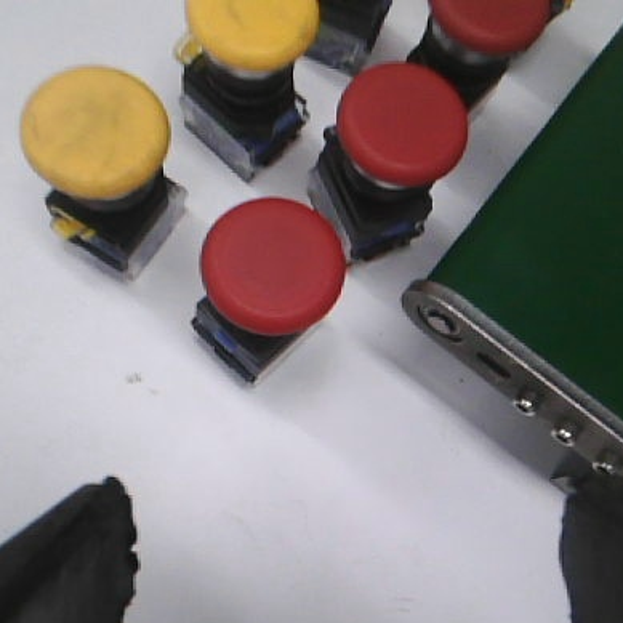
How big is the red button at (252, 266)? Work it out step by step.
Physical span ~ 3.8 cm
Endpoints: (202, 266), (345, 266)
Span in the image = 345 - 202 = 143 px
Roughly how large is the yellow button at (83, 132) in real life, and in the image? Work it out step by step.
Physical span ~ 3.8 cm
Endpoints: (21, 132), (168, 132)
Span in the image = 168 - 21 = 147 px
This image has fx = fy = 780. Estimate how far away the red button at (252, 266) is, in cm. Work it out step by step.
Depth = focal length * physical span / span in the image = 780 * 3.8 / 143 = 20.7 cm
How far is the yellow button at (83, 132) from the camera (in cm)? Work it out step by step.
Depth = focal length * physical span / span in the image = 780 * 3.8 / 147 = 20.2 cm
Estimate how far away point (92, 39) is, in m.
0.292
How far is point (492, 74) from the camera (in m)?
0.258
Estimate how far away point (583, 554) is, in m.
0.114
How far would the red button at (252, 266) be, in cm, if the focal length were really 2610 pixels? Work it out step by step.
Depth = focal length * physical span / span in the image = 2610 * 3.8 / 143 = 69.4 cm
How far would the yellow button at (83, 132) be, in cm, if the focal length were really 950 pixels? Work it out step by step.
Depth = focal length * physical span / span in the image = 950 * 3.8 / 147 = 24.6 cm
